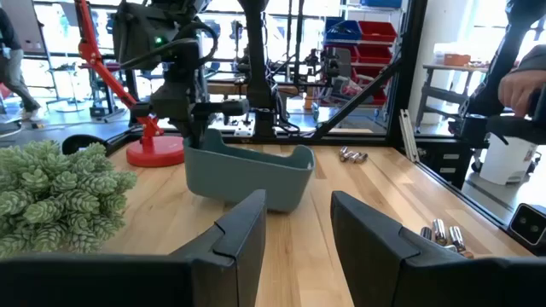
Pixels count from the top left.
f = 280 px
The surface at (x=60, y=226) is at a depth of 10.1 in.
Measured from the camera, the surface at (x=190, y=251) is 2.4 in away.
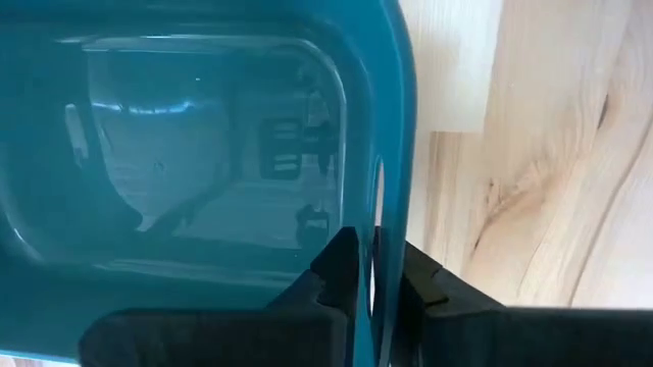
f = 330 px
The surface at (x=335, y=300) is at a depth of 2.4 in.
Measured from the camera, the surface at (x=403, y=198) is 3.0 in away.
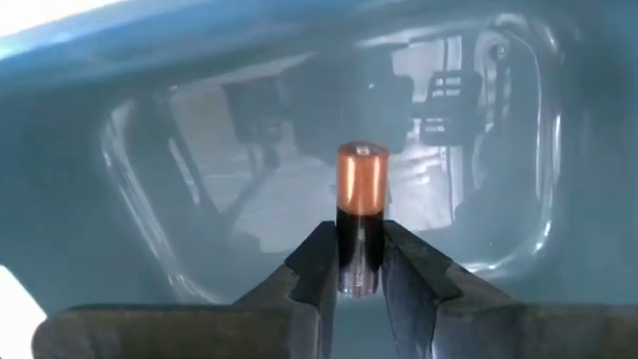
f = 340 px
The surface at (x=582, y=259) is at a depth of 6.1 in.
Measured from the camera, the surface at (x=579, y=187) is 5.6 in away.
